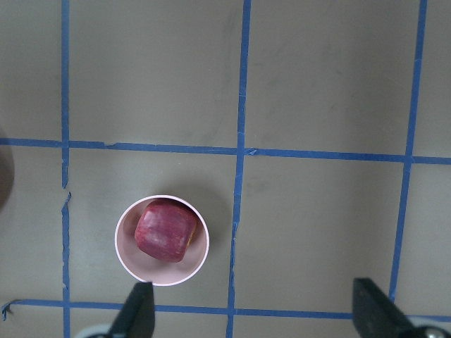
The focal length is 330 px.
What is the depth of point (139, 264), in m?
0.433
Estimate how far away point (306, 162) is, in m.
0.457
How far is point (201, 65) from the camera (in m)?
0.441
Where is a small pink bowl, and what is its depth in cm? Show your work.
Pixel: (143, 267)
Opposite edges: (115, 240), (208, 240)
Size in the image = 208 - 115 = 93 px
True size ~ 11.9 cm
Depth = focal length * true size / size in the image = 330 * 11.9 / 93 = 42.2 cm
